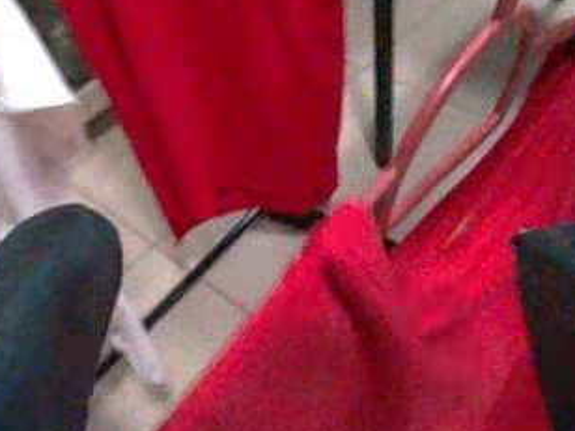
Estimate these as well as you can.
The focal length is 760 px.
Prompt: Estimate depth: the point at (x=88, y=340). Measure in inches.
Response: 3.4 inches.

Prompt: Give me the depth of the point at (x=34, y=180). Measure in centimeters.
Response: 61.0 centimeters.

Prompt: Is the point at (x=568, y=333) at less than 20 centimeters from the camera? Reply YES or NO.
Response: YES.

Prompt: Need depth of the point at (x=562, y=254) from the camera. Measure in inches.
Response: 3.6 inches.

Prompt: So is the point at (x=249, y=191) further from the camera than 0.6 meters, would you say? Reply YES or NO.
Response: YES.

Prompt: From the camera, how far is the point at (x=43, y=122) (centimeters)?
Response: 57.1 centimeters.

